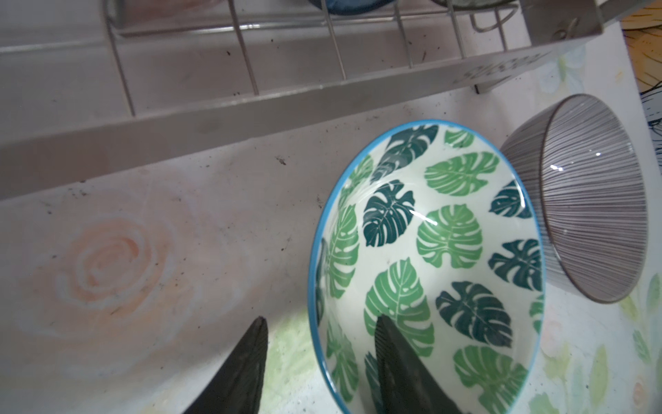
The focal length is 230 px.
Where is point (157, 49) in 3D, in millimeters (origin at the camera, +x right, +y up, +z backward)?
(-80, 68, -112)

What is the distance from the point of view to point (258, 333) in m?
0.081

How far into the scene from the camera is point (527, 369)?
0.105 meters

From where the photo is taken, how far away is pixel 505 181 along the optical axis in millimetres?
115

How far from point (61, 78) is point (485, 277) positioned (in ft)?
0.732

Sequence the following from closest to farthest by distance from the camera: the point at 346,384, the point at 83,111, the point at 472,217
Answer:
the point at 346,384 < the point at 83,111 < the point at 472,217

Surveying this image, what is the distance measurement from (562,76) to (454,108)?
16.6 cm

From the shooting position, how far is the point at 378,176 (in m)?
0.118

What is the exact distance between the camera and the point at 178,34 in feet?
0.379

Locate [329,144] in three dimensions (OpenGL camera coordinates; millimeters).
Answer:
(4, 31, -140)

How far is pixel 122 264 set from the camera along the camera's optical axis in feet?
0.330

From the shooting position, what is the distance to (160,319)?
0.104 m

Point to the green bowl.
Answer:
(447, 233)

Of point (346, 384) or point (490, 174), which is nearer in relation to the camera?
point (346, 384)

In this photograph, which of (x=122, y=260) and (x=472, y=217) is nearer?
(x=122, y=260)

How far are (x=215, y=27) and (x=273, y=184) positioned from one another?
8.2 cm

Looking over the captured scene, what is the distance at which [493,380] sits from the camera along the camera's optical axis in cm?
10.6

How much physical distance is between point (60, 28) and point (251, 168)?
0.095 meters
